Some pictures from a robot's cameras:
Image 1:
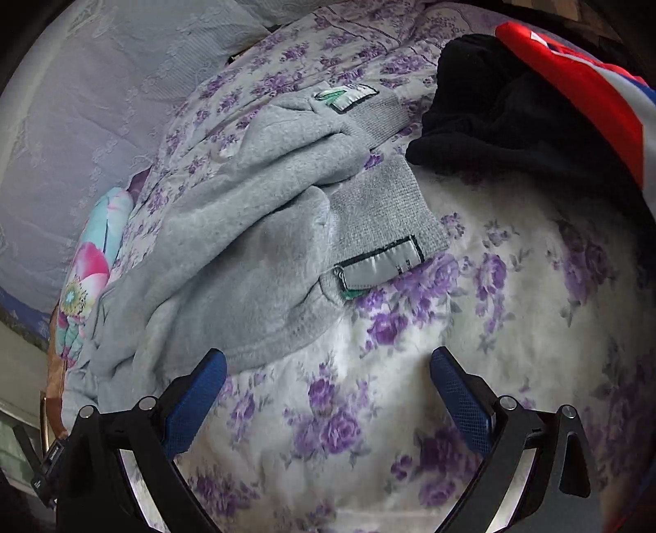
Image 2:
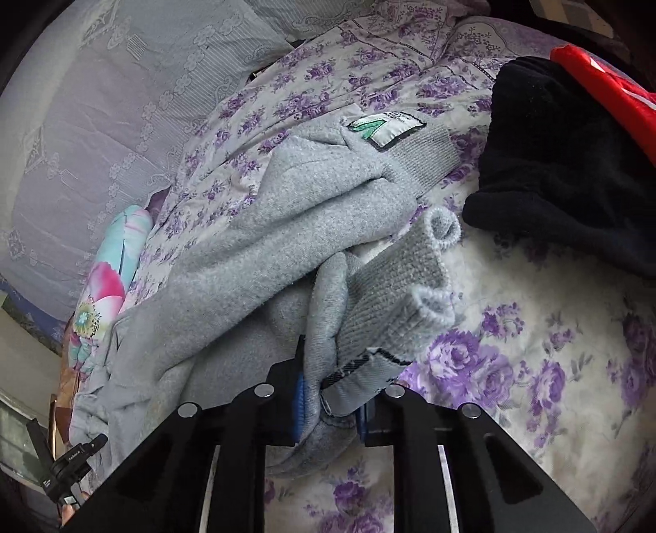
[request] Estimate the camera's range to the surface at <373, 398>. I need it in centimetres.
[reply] 8.2
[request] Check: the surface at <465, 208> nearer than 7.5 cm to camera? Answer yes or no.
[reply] no
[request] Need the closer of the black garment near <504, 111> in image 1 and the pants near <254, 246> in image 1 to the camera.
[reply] black garment
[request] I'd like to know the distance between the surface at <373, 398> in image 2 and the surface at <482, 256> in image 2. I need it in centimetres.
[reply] 9.1
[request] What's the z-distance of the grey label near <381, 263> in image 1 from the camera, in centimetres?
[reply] 12.3
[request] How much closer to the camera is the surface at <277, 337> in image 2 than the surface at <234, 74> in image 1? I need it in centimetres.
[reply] 21.3
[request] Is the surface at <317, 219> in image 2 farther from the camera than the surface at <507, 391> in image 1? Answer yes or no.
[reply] yes
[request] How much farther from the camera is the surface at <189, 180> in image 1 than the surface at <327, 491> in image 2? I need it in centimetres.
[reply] 31.5
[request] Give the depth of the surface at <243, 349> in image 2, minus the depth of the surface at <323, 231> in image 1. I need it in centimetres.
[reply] 2.3
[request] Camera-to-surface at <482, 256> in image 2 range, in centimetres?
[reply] 11.6
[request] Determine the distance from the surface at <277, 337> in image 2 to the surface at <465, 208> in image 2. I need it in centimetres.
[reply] 13.5
